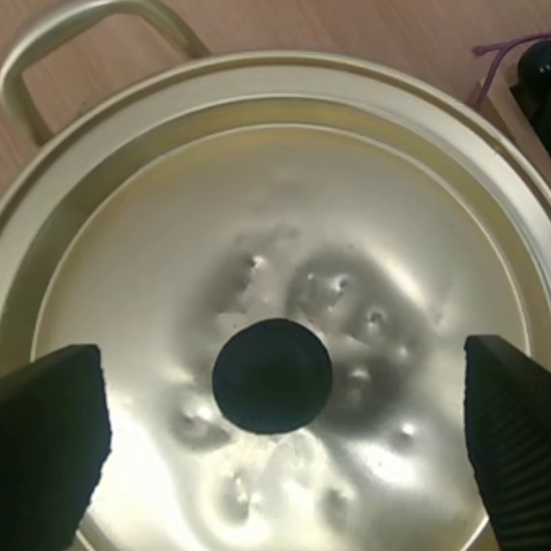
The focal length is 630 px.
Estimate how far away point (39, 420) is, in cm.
9.5
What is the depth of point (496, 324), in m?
0.169
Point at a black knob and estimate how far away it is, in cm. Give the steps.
Location: (271, 376)
Endpoints: (273, 320), (273, 435)
Size in pixels = 435 - 320 = 115 px
Physical size ≈ 2.5 cm
Depth = focal length · physical size / size in pixels = 630 · 2.5 / 115 = 13.7 cm
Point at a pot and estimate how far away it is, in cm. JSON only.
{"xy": [73, 25], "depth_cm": 15.9}
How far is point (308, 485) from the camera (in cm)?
15.7
